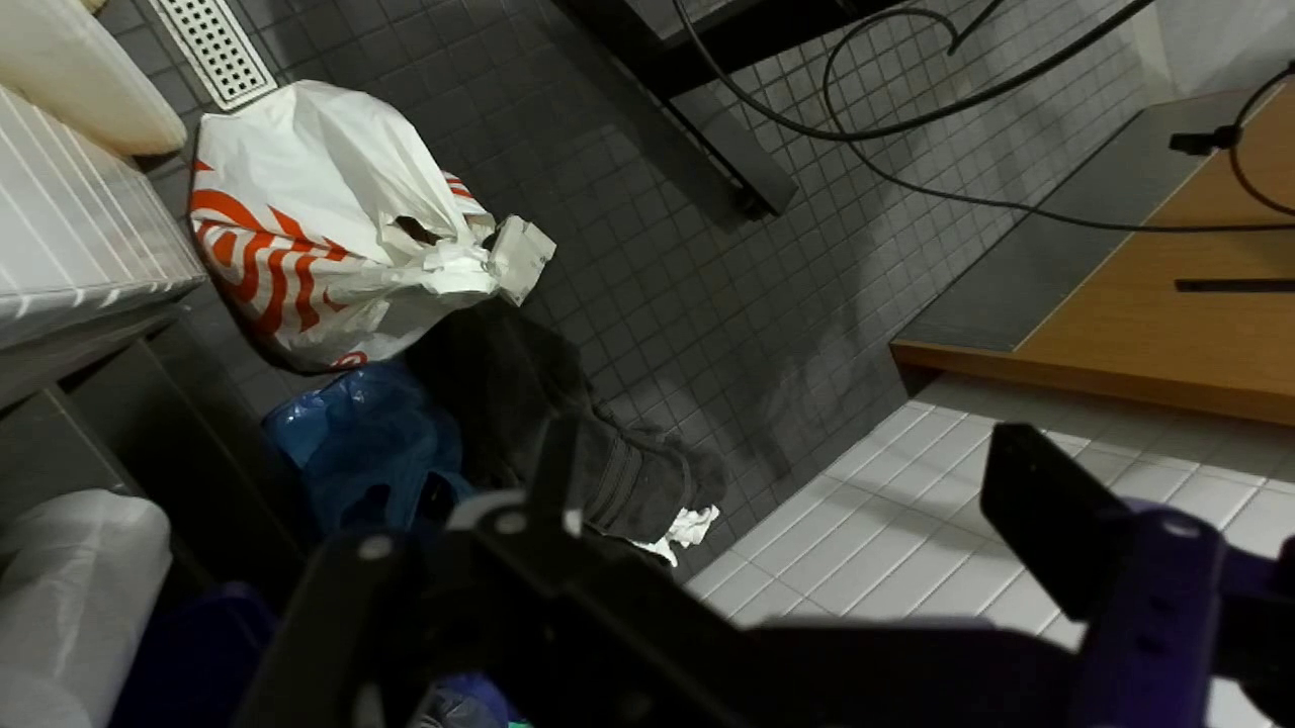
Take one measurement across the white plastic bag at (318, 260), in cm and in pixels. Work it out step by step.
Actual size ≈ 29.5 cm
Opposite edges: (258, 333), (420, 139)
Size in the image = √((420 − 258)² + (333 − 139)²) = 253 px
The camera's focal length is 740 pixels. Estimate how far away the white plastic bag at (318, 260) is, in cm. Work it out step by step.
Distance from the camera = focal length × actual size / size in the image = 740 × 29.5 / 253 = 86.3 cm
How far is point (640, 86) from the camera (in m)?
1.171
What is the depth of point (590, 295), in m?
1.186
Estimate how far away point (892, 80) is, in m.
1.462
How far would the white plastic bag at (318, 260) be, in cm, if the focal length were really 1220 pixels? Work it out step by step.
Distance from the camera = focal length × actual size / size in the image = 1220 × 29.5 / 253 = 142.3 cm
